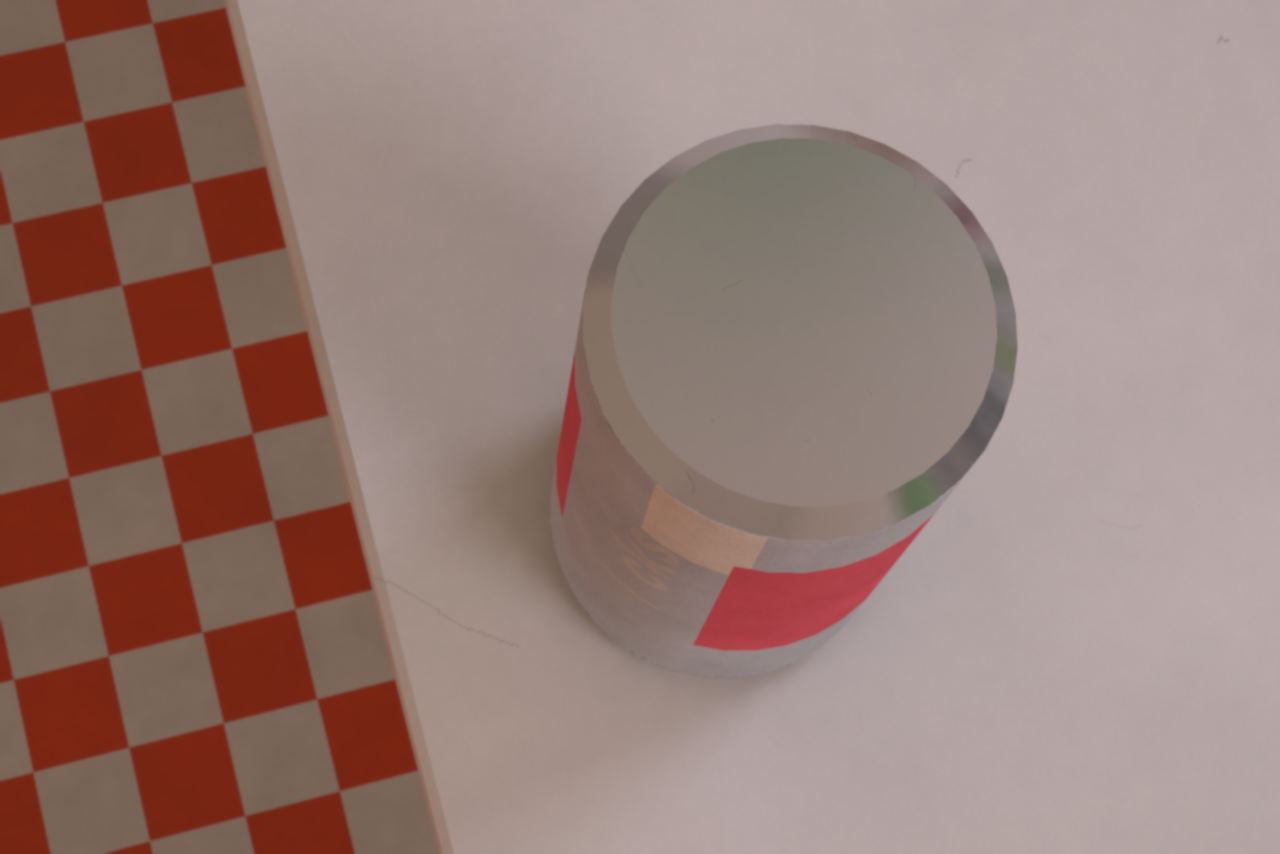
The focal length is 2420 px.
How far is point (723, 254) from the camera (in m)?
0.36
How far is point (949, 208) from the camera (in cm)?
36.8
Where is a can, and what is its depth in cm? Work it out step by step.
Location: (772, 393)
Opposite edges: (592, 262), (923, 526)
Size in pixels = √((923 − 592)² + (526 − 262)²) = 423 px
True size ≈ 6.4 cm
Depth = focal length × true size / size in pixels = 2420 × 6.4 / 423 = 36.6 cm
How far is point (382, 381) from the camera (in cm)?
48.0
